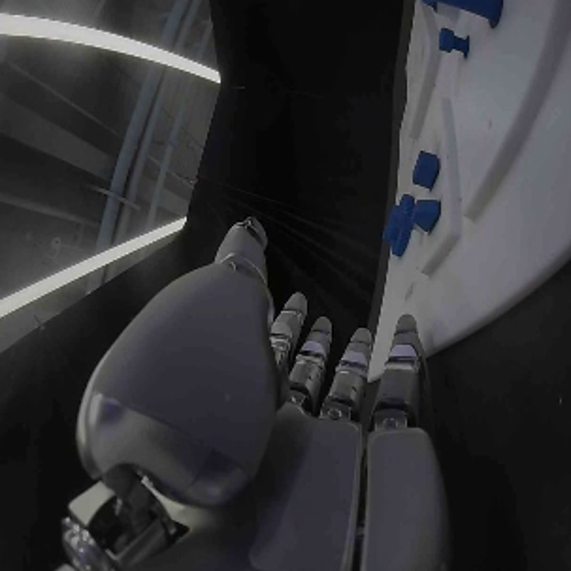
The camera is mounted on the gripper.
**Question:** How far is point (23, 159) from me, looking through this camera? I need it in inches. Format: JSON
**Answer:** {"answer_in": 43.5}

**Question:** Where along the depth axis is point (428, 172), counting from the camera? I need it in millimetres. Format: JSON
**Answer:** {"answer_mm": 142}

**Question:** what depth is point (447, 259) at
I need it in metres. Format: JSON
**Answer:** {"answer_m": 0.125}

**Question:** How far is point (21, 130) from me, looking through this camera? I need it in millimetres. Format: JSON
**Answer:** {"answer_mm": 1007}

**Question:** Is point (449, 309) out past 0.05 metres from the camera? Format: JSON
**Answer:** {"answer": true}

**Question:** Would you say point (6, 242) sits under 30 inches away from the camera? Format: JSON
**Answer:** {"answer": false}

